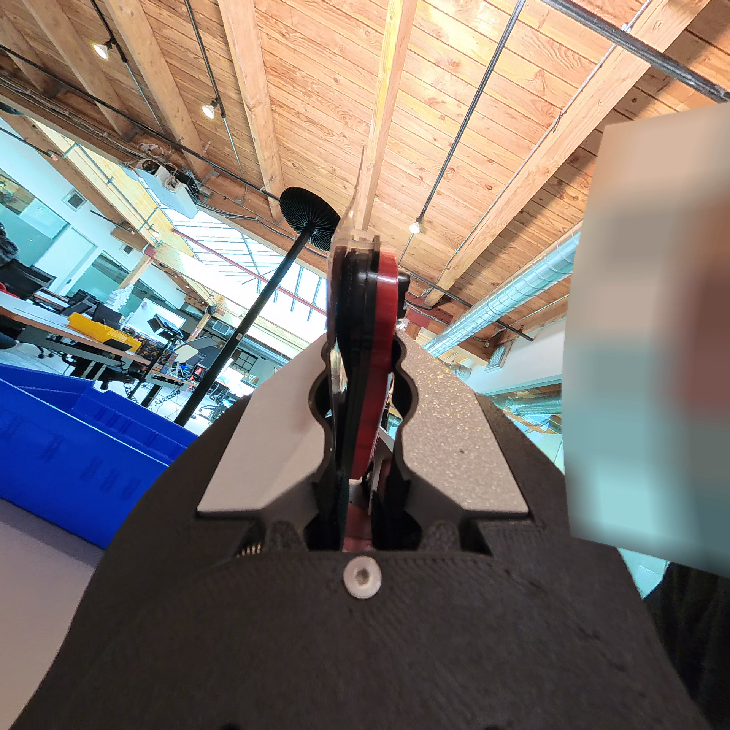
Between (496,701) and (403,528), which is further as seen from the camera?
(403,528)

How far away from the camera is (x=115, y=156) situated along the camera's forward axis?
4.072m

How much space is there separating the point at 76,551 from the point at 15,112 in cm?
746.4

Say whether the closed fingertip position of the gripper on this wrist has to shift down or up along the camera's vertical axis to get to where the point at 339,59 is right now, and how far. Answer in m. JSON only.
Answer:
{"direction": "up", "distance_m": 2.364}

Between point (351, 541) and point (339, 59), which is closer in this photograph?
point (351, 541)

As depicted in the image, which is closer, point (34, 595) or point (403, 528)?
point (403, 528)

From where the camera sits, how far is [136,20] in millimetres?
2763

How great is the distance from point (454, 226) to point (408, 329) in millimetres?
1552

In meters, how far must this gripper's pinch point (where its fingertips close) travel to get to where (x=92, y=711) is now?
0.132

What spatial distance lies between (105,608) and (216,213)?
5.258 m

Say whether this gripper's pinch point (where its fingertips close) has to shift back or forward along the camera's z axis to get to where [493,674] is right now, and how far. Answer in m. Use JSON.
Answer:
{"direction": "back", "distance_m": 0.112}

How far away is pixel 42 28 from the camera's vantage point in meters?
3.099

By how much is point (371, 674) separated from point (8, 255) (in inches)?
138.77

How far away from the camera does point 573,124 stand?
5.988ft

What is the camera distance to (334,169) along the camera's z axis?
11.091 ft

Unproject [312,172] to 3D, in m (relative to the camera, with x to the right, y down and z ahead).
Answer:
(-0.618, -2.257, 3.597)

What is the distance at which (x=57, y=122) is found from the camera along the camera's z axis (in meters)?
4.080

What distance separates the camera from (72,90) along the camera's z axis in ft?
13.245

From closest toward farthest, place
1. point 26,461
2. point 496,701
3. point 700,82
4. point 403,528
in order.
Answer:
point 496,701 < point 403,528 < point 26,461 < point 700,82

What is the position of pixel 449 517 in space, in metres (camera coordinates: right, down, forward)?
(0.018, 0.031, 0.063)

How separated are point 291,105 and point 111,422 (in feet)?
11.701

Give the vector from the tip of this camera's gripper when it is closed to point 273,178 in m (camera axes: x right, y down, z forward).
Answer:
(-1.109, -2.237, 3.548)

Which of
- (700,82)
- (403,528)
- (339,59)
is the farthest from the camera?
(339,59)

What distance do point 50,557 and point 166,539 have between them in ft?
1.192

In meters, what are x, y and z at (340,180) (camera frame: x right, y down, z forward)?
(-0.284, -2.110, 3.493)

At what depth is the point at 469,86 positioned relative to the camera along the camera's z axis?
2.139 metres

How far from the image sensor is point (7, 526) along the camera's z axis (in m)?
0.290
